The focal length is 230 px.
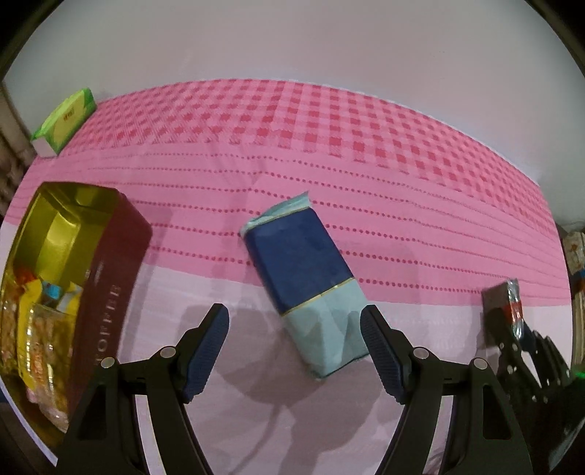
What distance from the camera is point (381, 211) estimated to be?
0.182 m

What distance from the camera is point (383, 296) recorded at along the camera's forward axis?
15.2cm

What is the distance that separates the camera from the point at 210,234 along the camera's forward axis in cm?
16.2

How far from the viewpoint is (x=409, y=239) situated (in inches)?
6.84

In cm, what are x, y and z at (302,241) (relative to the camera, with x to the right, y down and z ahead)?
(0.6, -0.4, 14.5)

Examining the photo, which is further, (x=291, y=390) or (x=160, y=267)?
(x=160, y=267)

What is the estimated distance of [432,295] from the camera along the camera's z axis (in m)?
0.155

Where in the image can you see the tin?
[33, 321]

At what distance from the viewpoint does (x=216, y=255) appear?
155mm

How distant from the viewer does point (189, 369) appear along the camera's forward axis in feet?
0.208

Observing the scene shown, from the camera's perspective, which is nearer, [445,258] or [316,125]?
[445,258]

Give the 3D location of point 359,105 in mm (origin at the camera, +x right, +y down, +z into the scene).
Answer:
(89, -193, 252)

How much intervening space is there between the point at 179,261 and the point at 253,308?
6.6cm

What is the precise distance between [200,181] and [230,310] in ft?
0.375

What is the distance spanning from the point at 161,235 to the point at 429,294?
22.1cm

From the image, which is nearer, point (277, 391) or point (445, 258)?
point (277, 391)

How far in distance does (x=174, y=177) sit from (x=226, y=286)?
117mm

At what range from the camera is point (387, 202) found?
0.186 meters
